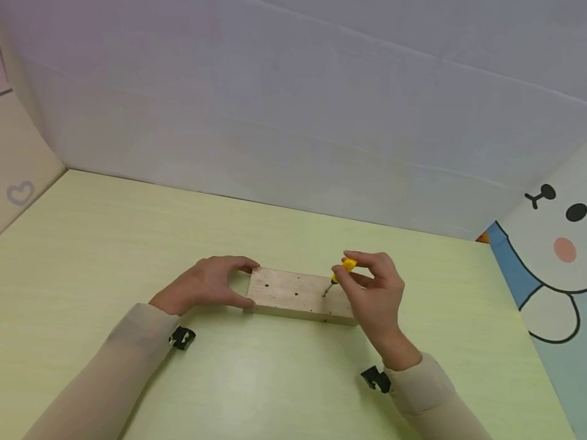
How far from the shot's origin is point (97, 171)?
0.67 m

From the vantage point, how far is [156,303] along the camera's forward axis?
414mm

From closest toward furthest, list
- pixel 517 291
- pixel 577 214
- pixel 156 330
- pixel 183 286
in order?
pixel 156 330 < pixel 183 286 < pixel 577 214 < pixel 517 291

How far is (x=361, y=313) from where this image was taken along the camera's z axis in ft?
1.23

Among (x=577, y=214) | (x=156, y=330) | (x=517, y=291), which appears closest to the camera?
(x=156, y=330)

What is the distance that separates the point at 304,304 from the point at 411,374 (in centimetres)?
19.7

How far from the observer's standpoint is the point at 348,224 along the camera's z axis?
69.7 centimetres

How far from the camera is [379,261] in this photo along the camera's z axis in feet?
1.24

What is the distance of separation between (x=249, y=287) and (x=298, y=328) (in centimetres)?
11.4

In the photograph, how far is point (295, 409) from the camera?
0.42 metres

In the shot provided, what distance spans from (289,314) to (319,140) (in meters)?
0.35

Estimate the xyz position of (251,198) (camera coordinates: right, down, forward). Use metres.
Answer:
(-0.092, -0.053, 0.669)

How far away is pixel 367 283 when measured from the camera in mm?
432

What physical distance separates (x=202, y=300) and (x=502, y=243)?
0.67 metres

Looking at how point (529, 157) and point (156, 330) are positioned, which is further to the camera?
point (529, 157)

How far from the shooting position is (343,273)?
39.6 centimetres

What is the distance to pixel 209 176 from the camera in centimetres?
63.5

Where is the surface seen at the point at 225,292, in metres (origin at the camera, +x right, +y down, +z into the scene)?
(-0.099, 0.118, 0.446)

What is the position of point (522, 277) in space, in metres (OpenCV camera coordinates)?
(0.478, 0.133, 0.599)

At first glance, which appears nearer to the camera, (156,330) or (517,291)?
(156,330)

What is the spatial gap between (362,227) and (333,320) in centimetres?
27.7

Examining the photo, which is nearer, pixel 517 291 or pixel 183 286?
pixel 183 286

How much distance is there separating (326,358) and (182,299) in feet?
0.81
